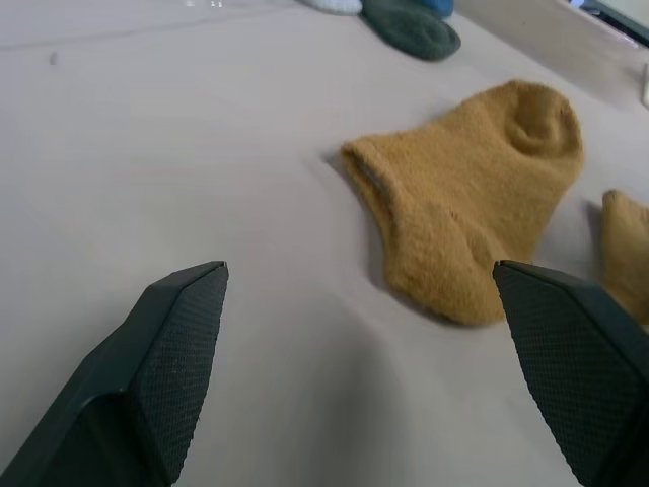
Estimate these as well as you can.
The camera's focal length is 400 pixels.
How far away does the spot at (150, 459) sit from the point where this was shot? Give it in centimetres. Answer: 6.2 cm
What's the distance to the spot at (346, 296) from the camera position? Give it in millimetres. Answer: 130 mm
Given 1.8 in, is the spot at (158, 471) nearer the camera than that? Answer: no
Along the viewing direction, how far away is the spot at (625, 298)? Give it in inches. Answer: 6.7 in
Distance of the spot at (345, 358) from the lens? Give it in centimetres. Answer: 11.5 cm
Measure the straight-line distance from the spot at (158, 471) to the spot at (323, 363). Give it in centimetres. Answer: 5.5 cm
